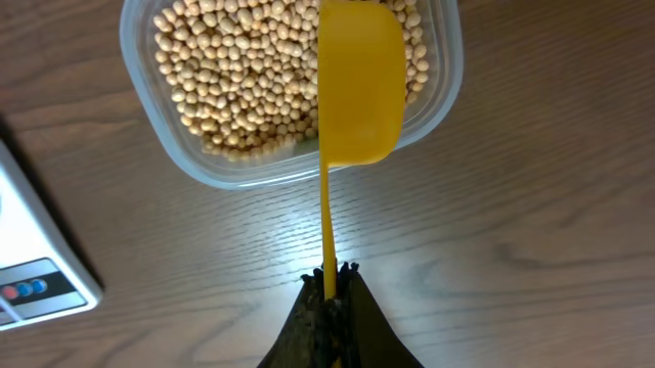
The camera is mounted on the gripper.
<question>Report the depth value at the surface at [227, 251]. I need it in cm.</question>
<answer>about 28.1 centimeters</answer>
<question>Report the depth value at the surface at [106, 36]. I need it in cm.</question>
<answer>about 22.6 centimeters</answer>
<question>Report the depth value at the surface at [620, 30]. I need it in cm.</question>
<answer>about 21.6 centimeters</answer>
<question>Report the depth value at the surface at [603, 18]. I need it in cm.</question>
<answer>about 21.4 centimeters</answer>
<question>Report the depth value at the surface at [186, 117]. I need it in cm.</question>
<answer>about 18.0 centimeters</answer>
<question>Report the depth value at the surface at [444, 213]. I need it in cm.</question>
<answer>about 26.3 centimeters</answer>
